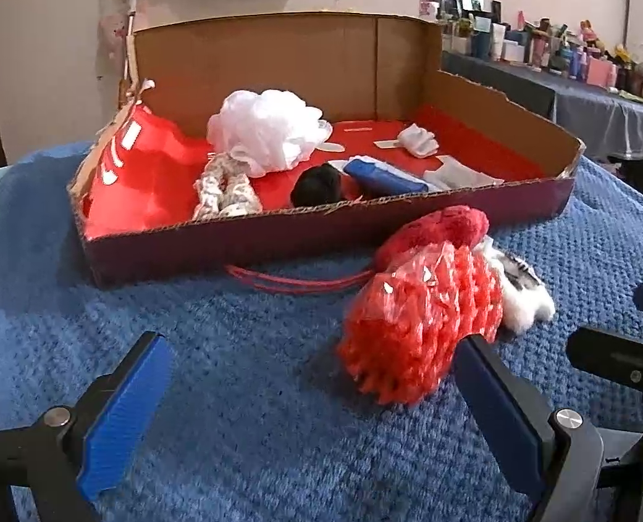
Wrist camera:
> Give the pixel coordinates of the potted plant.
no potted plant visible
